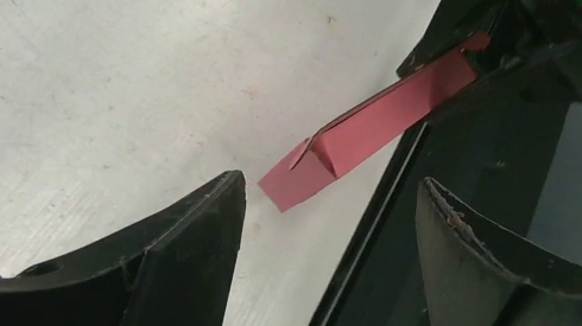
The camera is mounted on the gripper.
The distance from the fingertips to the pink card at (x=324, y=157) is 7.8 cm.
